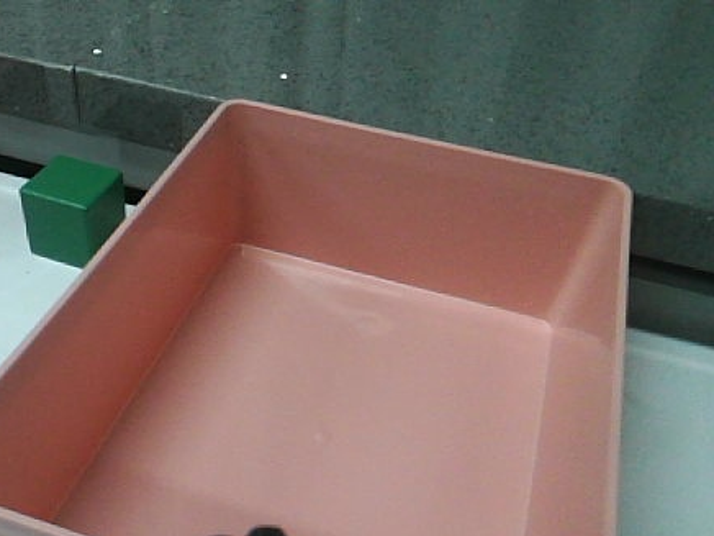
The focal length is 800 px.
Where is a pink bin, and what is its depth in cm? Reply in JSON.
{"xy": [344, 336], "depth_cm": 49.5}
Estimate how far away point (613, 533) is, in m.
0.285
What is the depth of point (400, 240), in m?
0.511
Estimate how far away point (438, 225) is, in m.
0.495
